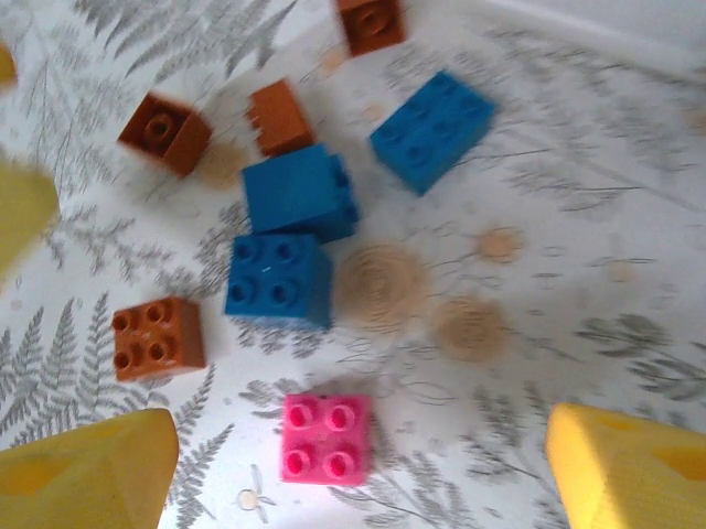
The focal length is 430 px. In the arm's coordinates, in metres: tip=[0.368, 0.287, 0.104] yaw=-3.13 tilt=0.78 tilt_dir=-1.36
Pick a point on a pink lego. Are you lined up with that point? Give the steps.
Pink lego: pixel (325, 439)
Where the gripper would land if lowered vertically: (399, 418)
Error right in the picture: about -0.025 m
Error up in the picture: about -0.007 m
Picture right, in the arm's axes = (cos(yaw), sin(yaw)) = (cos(-3.13), sin(-3.13)) = (-1.000, -0.012)
Picture up, in the arm's axes = (-sin(yaw), cos(yaw)) = (0.012, -1.000)
Move = error right * picture right + error up * picture up = -0.025 * (-1.000, -0.012) + (-0.007) * (0.012, -1.000) = (0.025, 0.007) m
Target = tip + move = (0.368, 0.287) + (0.025, 0.007) = (0.393, 0.294) m
Distance to move = sqrt(0.025^2 + 0.007^2) = 0.026 m
Lined up (within 0.02 m)? 0.026 >= 0.02, so no
